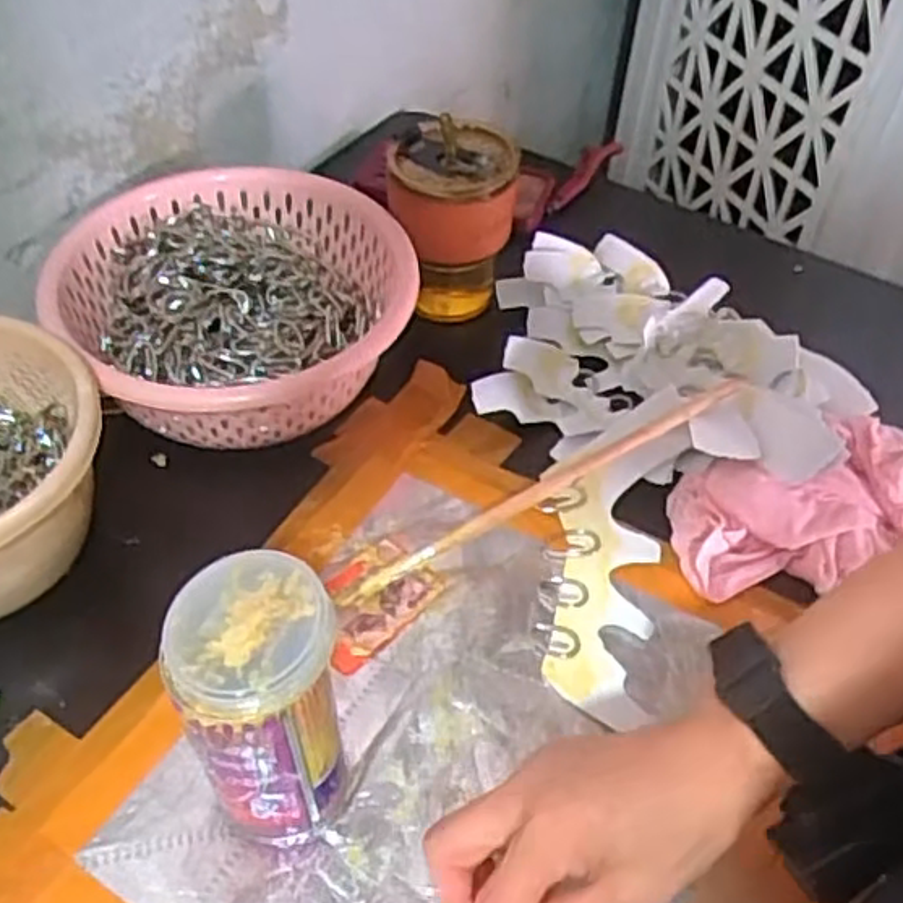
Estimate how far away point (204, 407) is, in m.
0.570
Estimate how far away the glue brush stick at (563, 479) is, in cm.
54.9
